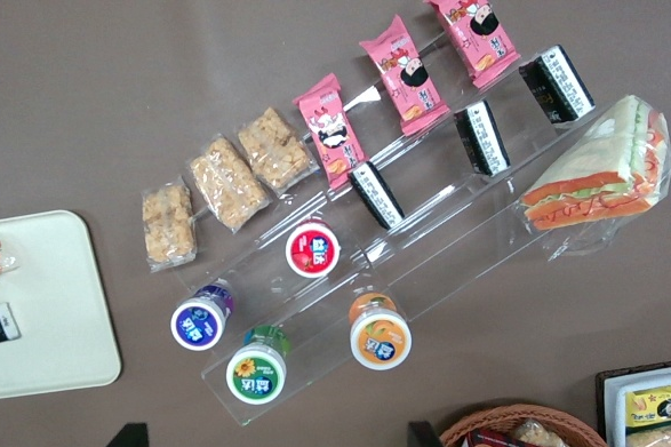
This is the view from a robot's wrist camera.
(1) Which horizontal direction in the camera image points from the jar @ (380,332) toward the lid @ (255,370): left or right?
Solution: left
(2) To guard the lid against a sideways collision with the jar, on which side of the lid should a bumper go, left or right?
Solution: right
